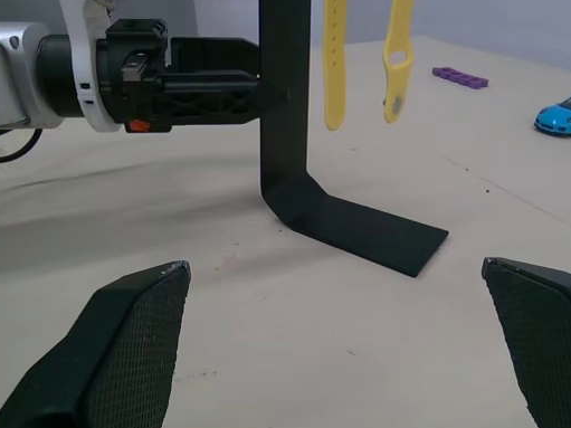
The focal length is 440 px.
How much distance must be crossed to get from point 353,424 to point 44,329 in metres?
0.159

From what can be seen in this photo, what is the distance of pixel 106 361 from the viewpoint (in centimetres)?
6.2

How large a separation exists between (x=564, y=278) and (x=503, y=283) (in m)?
0.017

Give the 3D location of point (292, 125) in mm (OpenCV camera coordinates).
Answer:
(4, -57, 290)

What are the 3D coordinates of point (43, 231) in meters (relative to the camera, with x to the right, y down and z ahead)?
(-0.165, 0.012, 0.301)

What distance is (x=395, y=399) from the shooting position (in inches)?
7.06

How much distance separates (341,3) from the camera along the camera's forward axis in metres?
0.230

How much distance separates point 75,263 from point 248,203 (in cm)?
12.3

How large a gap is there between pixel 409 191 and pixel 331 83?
12.7 cm

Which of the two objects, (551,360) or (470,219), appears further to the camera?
(470,219)

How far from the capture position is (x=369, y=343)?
8.13 inches

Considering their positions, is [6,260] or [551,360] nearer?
[551,360]

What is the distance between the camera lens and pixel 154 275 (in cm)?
8.6

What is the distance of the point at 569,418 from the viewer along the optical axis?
0.072 metres

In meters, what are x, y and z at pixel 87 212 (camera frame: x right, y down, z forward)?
(-0.144, -0.001, 0.322)

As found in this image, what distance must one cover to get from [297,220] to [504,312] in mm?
211

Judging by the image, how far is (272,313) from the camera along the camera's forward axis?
0.226 m

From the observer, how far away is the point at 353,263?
262 millimetres

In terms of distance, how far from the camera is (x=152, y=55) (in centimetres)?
24.8

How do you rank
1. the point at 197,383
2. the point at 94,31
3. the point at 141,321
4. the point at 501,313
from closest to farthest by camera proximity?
the point at 141,321, the point at 501,313, the point at 197,383, the point at 94,31

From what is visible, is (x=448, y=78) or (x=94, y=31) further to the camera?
(x=448, y=78)

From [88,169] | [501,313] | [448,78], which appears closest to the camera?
[501,313]

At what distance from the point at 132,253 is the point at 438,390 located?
0.193m
